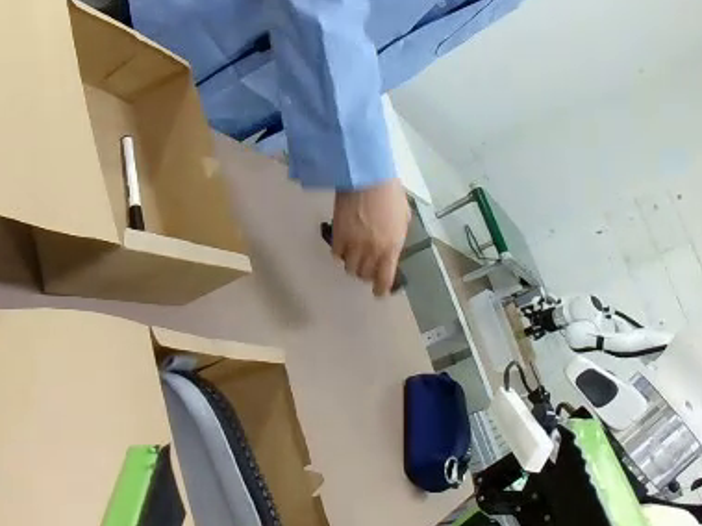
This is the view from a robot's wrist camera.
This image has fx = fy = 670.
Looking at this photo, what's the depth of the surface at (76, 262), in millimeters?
472 mm
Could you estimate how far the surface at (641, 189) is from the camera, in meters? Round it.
3.47 m
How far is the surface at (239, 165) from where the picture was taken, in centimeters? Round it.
88 cm
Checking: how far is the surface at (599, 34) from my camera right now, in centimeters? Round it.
320 cm
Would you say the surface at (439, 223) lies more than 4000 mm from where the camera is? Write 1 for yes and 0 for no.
0
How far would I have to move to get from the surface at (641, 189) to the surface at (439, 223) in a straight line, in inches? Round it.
72 in
